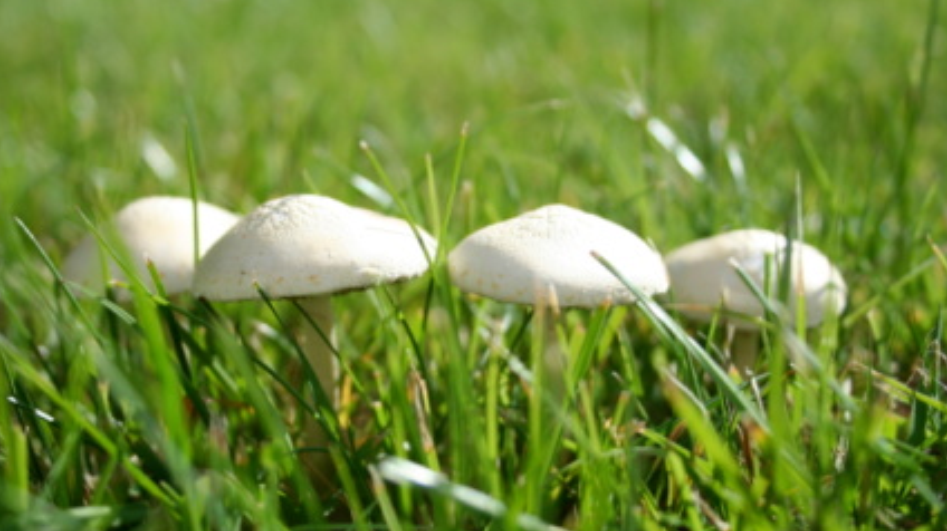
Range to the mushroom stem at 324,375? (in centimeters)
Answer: 32.0 cm
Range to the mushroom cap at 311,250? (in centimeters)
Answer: 28.9 cm
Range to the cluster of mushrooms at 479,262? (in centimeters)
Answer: 29.4 cm
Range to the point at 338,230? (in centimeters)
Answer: 29.2 cm
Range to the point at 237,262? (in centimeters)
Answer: 29.0 cm
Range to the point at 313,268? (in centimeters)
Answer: 28.7 cm
